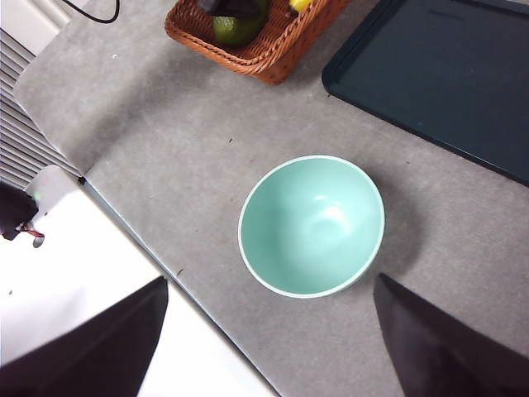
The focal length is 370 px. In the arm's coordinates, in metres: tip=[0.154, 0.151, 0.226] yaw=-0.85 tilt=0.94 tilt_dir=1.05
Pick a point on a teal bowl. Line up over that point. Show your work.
Teal bowl: pixel (312, 226)
Where the gripper would land: (376, 353)
Offset right in the image: about -0.043 m
Offset up in the image: about 0.111 m
Image right, in the arm's axes = (cos(yaw), sin(yaw)) = (cos(-0.85), sin(-0.85)) = (0.660, -0.751)
Image up, in the arm's axes = (-sin(yaw), cos(yaw)) = (0.751, 0.660)
Move = offset right * image right + offset up * image up = -0.043 * (0.660, -0.751) + 0.111 * (0.751, 0.660) = (0.055, 0.106) m
Target = tip + move = (0.154, 0.151) + (0.055, 0.106) = (0.209, 0.257) m
Length of the move = sqrt(0.055^2 + 0.106^2) = 0.119 m
Already lined up (within 0.02 m)? 0.119 >= 0.02, so no
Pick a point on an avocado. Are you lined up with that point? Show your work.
Avocado: pixel (235, 28)
Where the gripper would land: (376, 353)
Offset right in the image: about -0.110 m
Offset up in the image: about 0.361 m
Image right, in the arm's axes = (cos(yaw), sin(yaw)) = (cos(-0.85), sin(-0.85)) = (0.660, -0.751)
Image up, in the arm's axes = (-sin(yaw), cos(yaw)) = (0.751, 0.660)
Move = offset right * image right + offset up * image up = -0.110 * (0.660, -0.751) + 0.361 * (0.751, 0.660) = (0.199, 0.321) m
Target = tip + move = (0.154, 0.151) + (0.199, 0.321) = (0.353, 0.472) m
Length of the move = sqrt(0.199^2 + 0.321^2) = 0.378 m
Lined up (within 0.02 m)? 0.378 >= 0.02, so no
